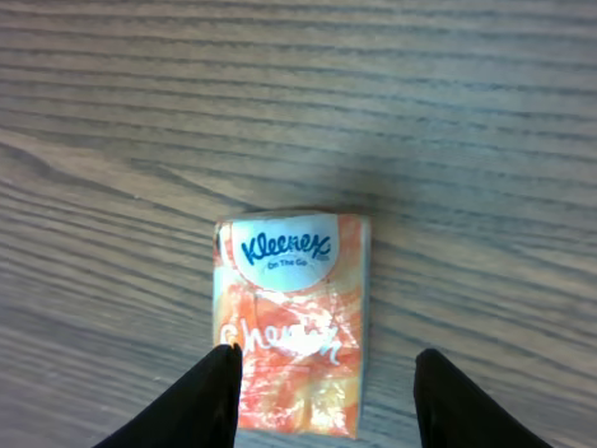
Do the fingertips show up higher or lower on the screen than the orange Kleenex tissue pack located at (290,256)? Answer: lower
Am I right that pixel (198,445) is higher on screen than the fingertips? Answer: no
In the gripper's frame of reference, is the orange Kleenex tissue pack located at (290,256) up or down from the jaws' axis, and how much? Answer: up: 0.4 centimetres
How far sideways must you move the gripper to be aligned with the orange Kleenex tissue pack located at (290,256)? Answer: left: 1.3 centimetres
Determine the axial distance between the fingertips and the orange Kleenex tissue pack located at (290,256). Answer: about 4.4 centimetres
